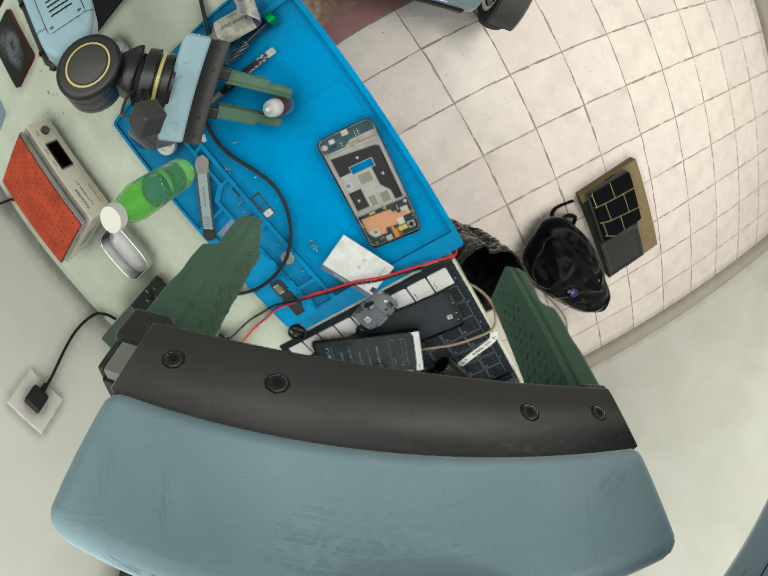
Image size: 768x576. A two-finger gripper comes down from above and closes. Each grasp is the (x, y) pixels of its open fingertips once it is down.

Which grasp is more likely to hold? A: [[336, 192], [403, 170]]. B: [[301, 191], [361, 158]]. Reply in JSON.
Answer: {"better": "A", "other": "slips"}

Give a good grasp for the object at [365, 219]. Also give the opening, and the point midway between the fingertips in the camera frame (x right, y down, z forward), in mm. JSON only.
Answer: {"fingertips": [[338, 196], [402, 167]], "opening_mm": 90, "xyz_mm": [-18, -134, 422]}

